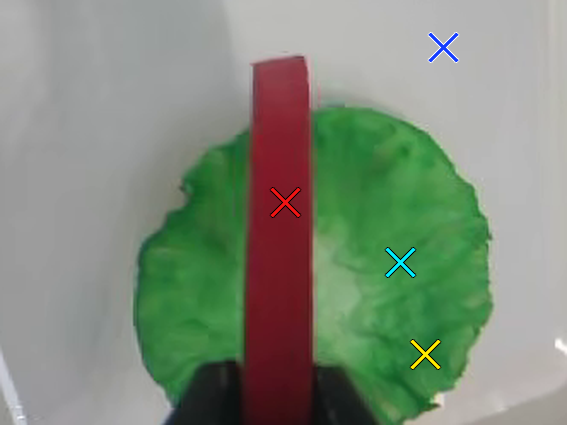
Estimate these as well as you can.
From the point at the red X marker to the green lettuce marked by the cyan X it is 172 millimeters.
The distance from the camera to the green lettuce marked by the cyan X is 273 millimeters.
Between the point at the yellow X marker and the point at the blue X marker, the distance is 104 millimeters.
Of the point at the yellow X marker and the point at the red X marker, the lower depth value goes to the point at the red X marker.
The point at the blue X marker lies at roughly 284 millimeters from the camera.
